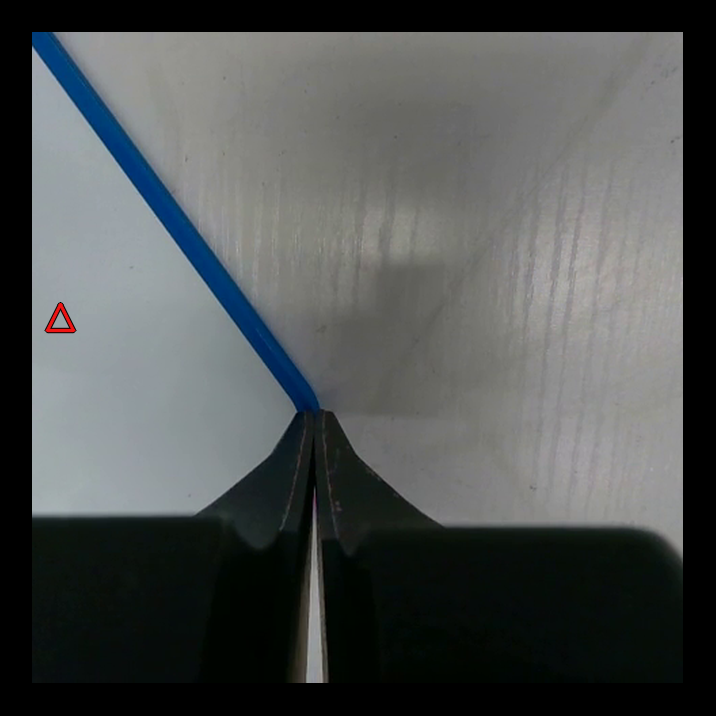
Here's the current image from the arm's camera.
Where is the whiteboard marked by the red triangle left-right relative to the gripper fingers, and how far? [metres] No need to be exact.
0.08 to the left
